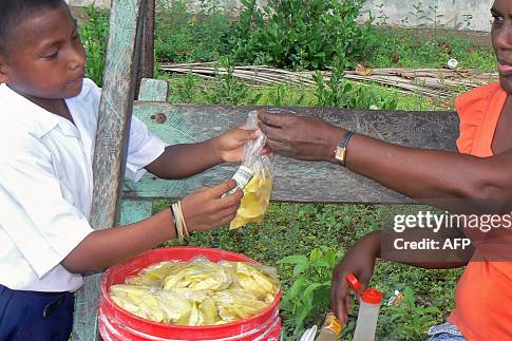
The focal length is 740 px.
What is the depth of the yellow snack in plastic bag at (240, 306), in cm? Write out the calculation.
Edges: (215, 307), (273, 301)
Real span ≈ 14.8 cm
Apparent span = √((273 − 215)² + (307 − 301)²) = 58 px
Depth = focal length × real span / apparent span = 740 × 14.8 / 58 = 188.8 cm
